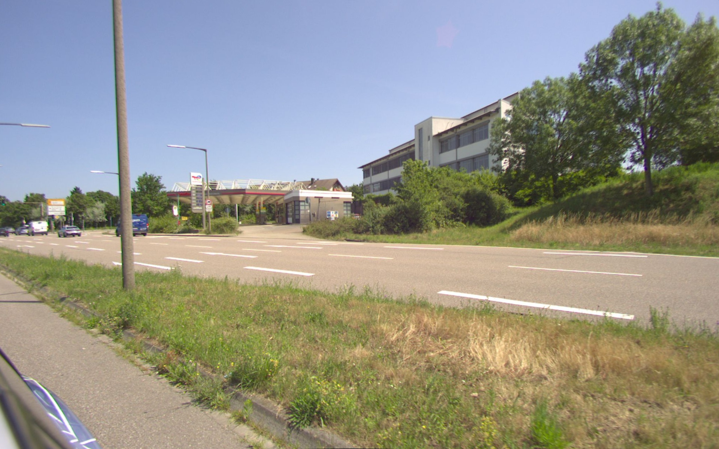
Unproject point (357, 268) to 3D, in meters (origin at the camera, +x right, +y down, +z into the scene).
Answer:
(0.10, 1.32, 11.10)

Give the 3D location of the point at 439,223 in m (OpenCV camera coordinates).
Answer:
(6.28, 0.04, 27.51)

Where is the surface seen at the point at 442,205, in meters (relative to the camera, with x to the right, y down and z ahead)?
(6.54, -1.31, 27.78)

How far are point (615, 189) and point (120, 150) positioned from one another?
86.9 feet

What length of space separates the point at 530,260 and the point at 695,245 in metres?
6.01

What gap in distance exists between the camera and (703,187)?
2006cm

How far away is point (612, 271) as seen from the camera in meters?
9.01

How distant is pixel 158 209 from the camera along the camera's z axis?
61.6 meters

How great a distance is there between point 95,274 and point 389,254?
31.7 feet

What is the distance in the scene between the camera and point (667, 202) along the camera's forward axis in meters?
19.8

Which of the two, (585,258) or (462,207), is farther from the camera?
(462,207)

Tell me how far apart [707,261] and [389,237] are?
1635 centimetres

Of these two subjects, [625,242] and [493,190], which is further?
[493,190]

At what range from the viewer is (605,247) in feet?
45.4

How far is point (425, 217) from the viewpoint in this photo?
25872 millimetres

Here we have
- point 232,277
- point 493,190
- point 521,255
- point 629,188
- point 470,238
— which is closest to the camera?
point 232,277

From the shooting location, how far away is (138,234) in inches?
1657

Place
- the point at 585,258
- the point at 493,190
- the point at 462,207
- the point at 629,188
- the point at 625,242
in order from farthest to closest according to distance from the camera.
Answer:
the point at 493,190 → the point at 462,207 → the point at 629,188 → the point at 625,242 → the point at 585,258

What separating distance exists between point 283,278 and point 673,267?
9.71m

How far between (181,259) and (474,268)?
12.2 meters

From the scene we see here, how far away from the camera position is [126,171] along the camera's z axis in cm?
739

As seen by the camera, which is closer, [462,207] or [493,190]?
[462,207]

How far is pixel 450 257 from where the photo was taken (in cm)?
1307
